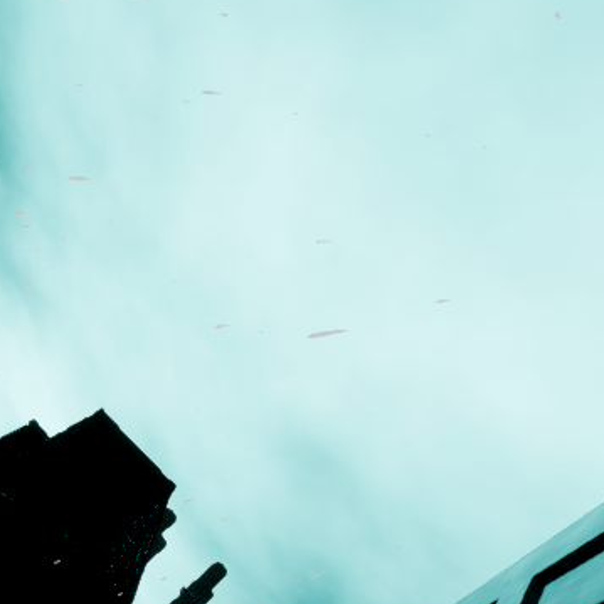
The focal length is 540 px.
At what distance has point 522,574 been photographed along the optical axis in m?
9.49

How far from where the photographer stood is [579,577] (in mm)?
8135

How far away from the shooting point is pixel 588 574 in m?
8.00

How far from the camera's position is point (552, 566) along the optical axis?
874 cm

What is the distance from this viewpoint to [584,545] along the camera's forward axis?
27.4ft

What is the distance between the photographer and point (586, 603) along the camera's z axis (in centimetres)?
735

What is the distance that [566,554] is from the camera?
28.2 feet

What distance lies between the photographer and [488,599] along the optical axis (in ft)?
32.5
